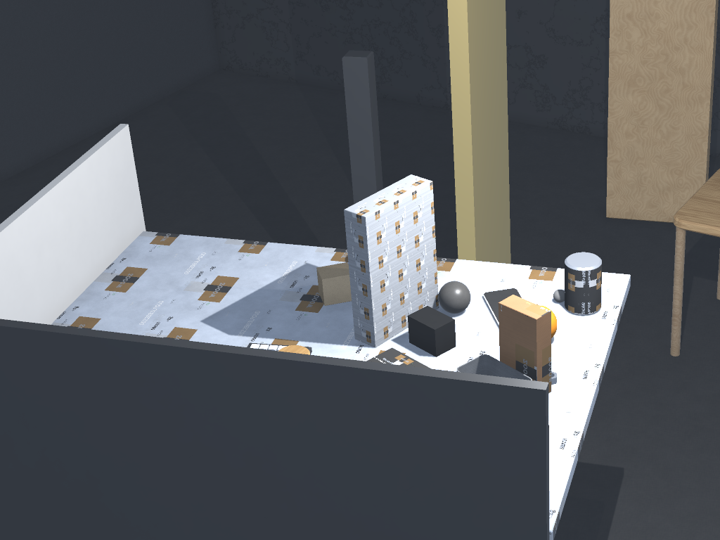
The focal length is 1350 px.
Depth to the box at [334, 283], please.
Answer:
9.2ft
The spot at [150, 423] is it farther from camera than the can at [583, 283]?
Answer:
nope
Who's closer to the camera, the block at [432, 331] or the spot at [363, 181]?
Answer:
the block at [432, 331]
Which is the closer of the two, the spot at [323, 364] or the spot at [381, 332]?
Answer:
the spot at [323, 364]
